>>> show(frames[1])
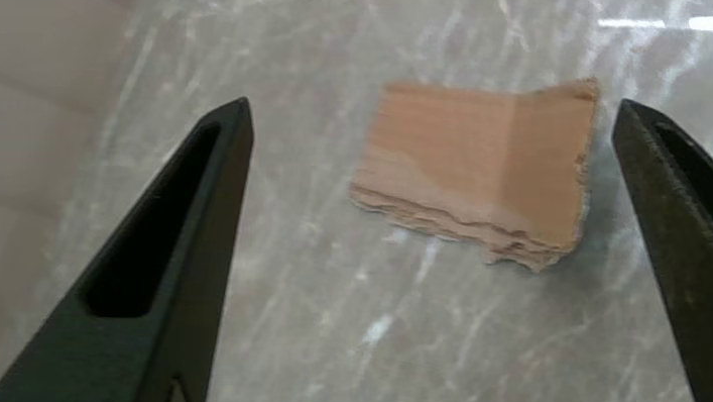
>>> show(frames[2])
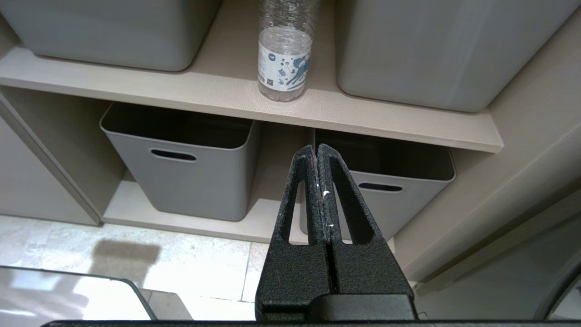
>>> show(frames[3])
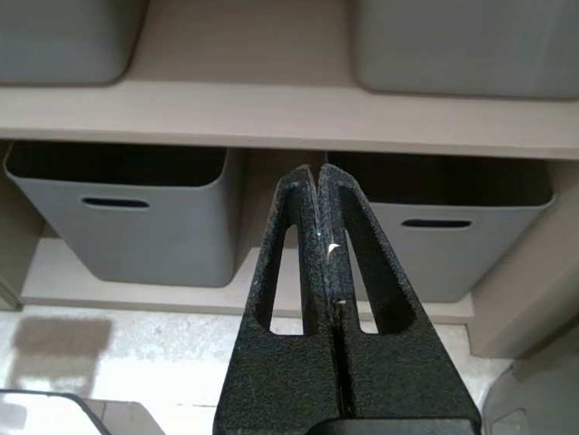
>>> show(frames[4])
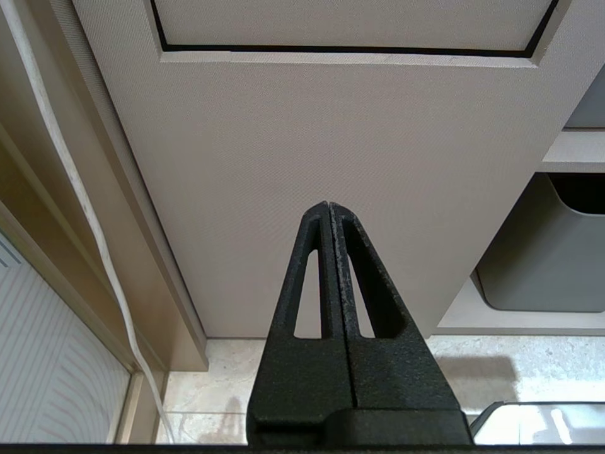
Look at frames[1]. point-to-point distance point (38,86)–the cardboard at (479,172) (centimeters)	31
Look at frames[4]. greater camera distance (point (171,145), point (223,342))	point (223,342)
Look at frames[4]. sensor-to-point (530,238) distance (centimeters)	60
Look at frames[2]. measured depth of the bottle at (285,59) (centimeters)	35
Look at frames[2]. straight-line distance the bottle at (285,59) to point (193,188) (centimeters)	35
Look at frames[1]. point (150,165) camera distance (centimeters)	38
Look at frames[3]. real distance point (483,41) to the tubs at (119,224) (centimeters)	45
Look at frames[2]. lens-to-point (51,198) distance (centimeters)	59
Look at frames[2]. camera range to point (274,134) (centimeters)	90
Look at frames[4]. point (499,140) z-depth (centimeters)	37
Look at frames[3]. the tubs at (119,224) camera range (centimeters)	61
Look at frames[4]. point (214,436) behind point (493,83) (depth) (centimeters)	32
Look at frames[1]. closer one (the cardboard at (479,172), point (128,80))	cardboard at (479,172)
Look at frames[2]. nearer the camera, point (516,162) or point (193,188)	point (516,162)
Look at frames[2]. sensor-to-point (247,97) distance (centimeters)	40
